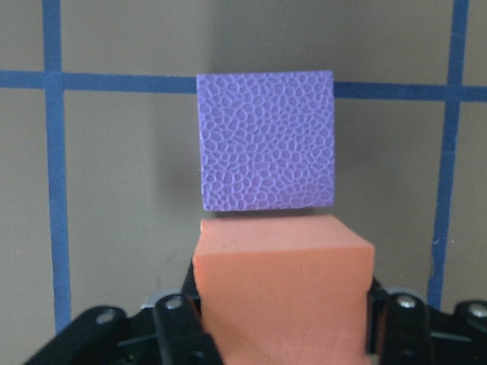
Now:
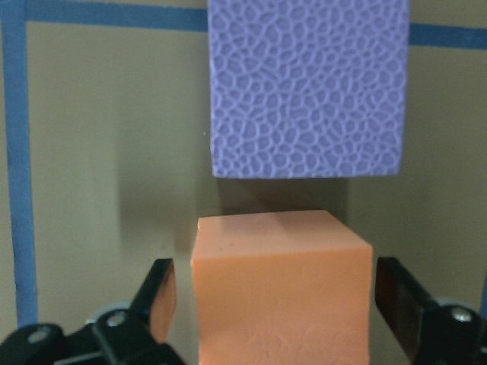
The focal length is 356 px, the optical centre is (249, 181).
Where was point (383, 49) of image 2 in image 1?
[317, 122]
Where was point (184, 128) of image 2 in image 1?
[184, 167]
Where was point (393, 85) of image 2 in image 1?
[325, 145]
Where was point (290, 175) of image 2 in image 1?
[257, 208]
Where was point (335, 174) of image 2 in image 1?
[288, 206]
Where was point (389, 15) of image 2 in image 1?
[320, 99]
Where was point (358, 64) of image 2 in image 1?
[300, 132]
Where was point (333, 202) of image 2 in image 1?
hidden
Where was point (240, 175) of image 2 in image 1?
[222, 209]
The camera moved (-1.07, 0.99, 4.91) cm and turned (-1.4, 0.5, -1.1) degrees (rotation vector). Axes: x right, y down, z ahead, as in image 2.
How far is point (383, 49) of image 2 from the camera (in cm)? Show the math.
In image 1: (317, 122)
Lens distortion: small
With the camera's turn undone = (317, 122) rotated by (1.4, -0.5, 1.1) degrees = (315, 114)
Shift in x = 315 - 383 = -68 px
Pixels from centre = 315 - 249 = 66 px
Depth = (focal length × move right - pixels from centre × move ahead) / shift = (356 × (-1.07) - 66 × 4.91) / (-68) = (-380.92 - 324.06) / (-68) = -704.98 / (-68) = 10.4 cm
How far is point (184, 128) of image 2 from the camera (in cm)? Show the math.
In image 1: (184, 167)
Lens distortion: small
With the camera's turn undone = (184, 167) rotated by (1.4, -0.5, 1.1) degrees = (181, 157)
Shift in y = 157 - 128 = 29 px
Pixels from centre = 157 - 181 = -24 px
Depth = (focal length × move down - pixels from centre × move ahead) / shift = (356 × 0.99 - (-24) × 4.91) / 29 = (352.44 - (-117.84)) / 29 = 470.28 / 29 = 16.2 cm
